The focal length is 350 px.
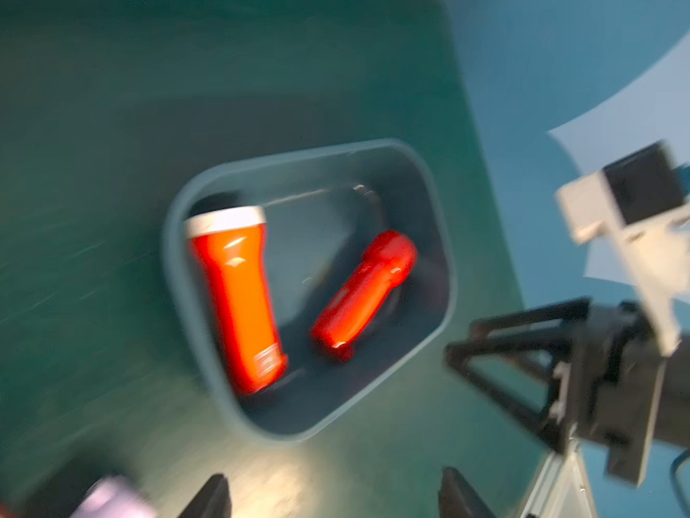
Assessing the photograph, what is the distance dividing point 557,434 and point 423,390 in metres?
0.21

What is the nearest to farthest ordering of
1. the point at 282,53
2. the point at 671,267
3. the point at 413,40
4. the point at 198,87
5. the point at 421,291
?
1. the point at 671,267
2. the point at 198,87
3. the point at 282,53
4. the point at 421,291
5. the point at 413,40

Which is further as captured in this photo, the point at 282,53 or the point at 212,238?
the point at 282,53

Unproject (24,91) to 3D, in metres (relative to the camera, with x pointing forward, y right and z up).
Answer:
(0.193, -0.182, 0.089)

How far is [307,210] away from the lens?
0.31 metres

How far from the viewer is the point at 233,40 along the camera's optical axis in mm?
281

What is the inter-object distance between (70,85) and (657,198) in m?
0.32

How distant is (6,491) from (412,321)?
30.6cm

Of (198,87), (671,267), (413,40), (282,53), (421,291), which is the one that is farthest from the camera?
(413,40)

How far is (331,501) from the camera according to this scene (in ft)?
0.99

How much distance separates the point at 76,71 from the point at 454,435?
47.9 centimetres

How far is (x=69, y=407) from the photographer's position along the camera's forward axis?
189mm

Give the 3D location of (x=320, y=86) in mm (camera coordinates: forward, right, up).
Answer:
(334, -24, 152)

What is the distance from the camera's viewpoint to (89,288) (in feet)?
0.66

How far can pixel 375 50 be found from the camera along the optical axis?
39.1cm

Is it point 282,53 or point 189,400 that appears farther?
point 282,53

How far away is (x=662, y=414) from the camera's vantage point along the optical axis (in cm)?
17.6

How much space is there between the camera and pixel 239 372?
0.23 meters

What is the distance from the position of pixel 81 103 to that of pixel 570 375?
1.025ft

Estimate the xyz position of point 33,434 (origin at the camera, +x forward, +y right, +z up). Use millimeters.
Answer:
(178, -168, -88)

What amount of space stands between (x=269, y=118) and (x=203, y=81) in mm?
56

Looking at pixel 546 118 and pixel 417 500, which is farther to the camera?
pixel 546 118

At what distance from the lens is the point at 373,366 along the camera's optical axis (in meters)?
0.28
